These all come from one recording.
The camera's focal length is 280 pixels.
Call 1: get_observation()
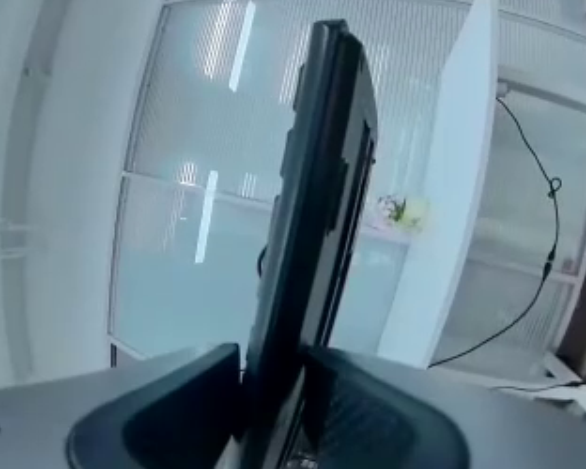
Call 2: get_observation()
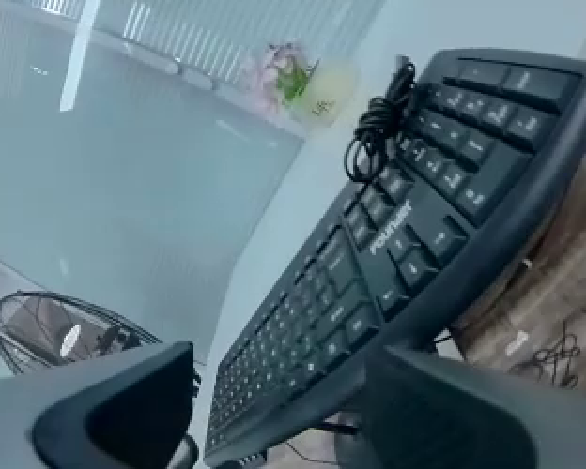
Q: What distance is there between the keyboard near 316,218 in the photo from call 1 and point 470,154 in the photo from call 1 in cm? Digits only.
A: 59.1
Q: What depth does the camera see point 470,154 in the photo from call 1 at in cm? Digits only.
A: 52.8
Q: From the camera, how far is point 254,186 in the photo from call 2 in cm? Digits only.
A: 76.3
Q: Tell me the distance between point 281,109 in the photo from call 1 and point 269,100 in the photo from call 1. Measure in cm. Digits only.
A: 7.5
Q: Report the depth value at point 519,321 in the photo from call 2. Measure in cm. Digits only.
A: 73.1
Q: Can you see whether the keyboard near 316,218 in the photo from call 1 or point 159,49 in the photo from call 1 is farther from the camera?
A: point 159,49 in the photo from call 1
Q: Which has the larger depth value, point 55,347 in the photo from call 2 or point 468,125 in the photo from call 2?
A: point 55,347 in the photo from call 2
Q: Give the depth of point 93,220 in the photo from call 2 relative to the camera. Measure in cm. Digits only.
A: 81.5
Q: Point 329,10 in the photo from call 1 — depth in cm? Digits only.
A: 106.4
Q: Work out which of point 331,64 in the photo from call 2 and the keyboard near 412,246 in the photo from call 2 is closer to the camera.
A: keyboard near 412,246 in the photo from call 2
